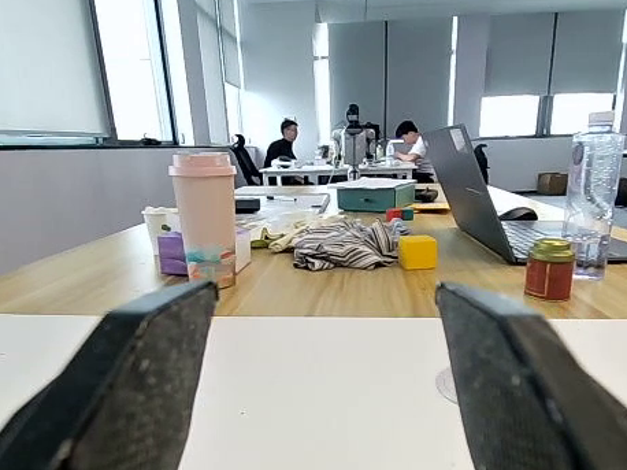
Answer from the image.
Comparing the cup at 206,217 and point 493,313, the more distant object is the cup at 206,217.
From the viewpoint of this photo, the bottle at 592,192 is 53 centimeters away.
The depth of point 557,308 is 46 centimeters.
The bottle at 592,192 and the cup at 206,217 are 49 centimeters apart.
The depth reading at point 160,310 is 7 centimeters.
